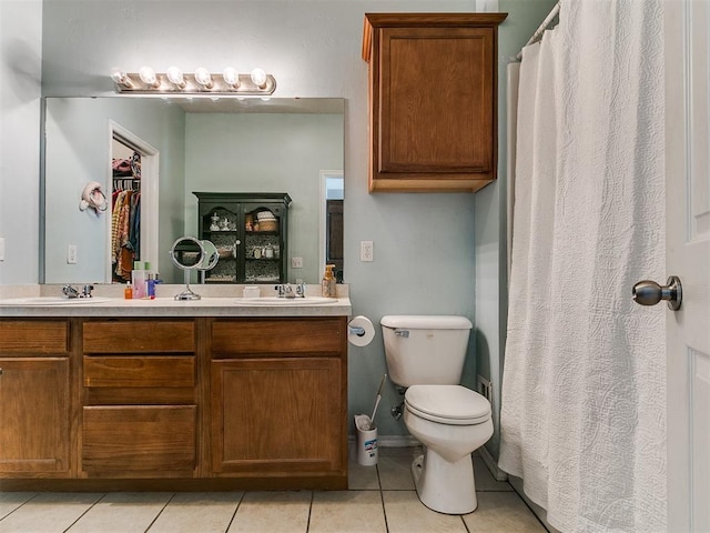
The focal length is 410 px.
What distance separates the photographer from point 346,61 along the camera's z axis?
88.6 inches

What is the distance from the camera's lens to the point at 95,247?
7.29ft

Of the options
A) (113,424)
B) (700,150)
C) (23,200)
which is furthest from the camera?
(23,200)

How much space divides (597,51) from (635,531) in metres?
1.31

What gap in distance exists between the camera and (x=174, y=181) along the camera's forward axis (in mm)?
2227

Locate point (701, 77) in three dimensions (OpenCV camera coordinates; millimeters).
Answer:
(544, -297, 640)

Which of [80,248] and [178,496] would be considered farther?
[80,248]

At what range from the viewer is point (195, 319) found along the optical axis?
1.71m

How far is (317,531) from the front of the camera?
1.53m

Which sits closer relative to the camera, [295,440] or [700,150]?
[700,150]

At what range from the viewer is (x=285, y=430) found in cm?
171

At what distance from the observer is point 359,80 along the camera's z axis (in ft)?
7.38

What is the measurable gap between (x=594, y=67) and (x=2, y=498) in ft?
9.08

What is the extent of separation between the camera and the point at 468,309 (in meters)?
2.26

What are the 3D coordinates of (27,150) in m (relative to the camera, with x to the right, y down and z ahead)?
(-1.72, -0.61, 2.14)

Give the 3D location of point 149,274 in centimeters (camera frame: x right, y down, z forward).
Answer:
(-112, 5, 221)

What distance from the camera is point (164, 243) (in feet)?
7.29

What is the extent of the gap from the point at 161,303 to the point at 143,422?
49 centimetres

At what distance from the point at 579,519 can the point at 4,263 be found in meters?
2.62

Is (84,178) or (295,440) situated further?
(84,178)

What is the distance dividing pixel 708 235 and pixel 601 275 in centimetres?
53

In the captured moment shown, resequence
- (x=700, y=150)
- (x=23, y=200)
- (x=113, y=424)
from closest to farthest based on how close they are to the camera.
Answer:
(x=700, y=150) < (x=113, y=424) < (x=23, y=200)

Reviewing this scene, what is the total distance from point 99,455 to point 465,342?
1.70 metres
